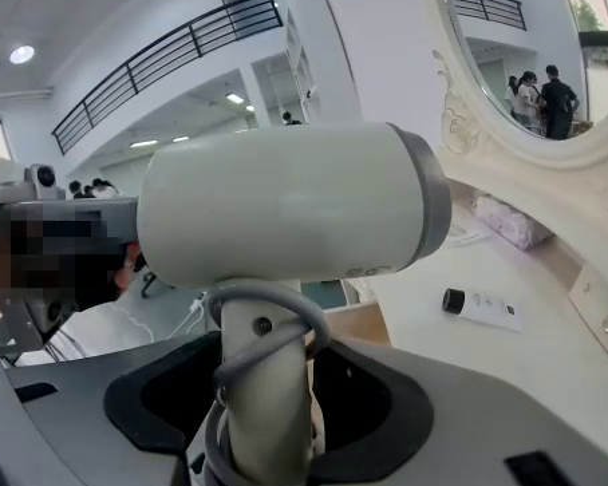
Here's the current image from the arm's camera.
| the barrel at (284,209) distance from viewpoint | 7 centimeters |
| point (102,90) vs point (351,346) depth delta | 216 centimeters |
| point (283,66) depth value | 293 centimeters |
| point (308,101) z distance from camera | 154 centimeters |
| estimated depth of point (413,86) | 61 centimeters |
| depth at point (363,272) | 9 centimeters |
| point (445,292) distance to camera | 27 centimeters |
